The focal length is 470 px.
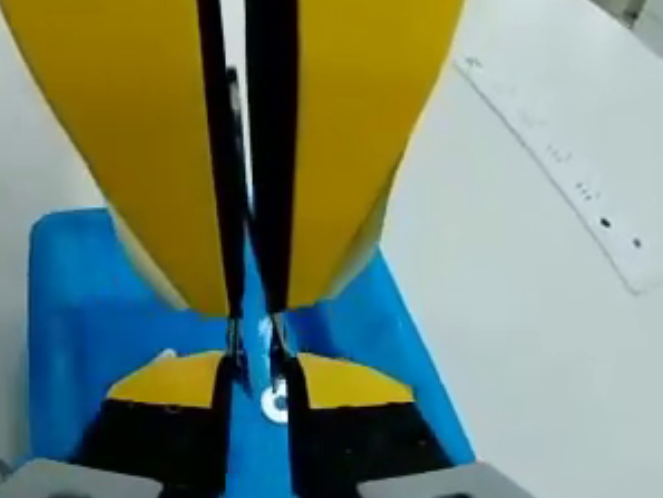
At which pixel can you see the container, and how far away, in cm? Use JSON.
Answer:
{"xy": [72, 313], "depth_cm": 16.0}

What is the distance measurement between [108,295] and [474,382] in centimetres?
16.6

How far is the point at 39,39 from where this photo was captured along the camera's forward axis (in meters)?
0.04

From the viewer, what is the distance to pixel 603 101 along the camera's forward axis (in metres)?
0.45

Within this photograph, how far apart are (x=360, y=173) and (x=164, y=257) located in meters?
0.03

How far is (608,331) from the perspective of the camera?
0.25m

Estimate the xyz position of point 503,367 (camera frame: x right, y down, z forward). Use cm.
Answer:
(8.5, 6.2, 22.1)

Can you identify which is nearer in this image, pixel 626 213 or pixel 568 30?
pixel 626 213

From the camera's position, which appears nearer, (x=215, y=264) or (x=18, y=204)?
(x=215, y=264)

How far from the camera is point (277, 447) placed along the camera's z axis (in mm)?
171

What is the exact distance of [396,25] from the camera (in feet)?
0.16

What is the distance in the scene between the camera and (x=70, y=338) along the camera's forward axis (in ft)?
0.51

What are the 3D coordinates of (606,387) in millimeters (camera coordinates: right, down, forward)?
(153, 85, 226)

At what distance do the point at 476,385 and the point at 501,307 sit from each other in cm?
5.0

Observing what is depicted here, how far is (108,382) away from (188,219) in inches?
5.71

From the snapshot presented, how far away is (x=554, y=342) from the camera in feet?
0.78

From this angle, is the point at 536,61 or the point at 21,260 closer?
the point at 21,260

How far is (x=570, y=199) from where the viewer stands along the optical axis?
0.32 meters
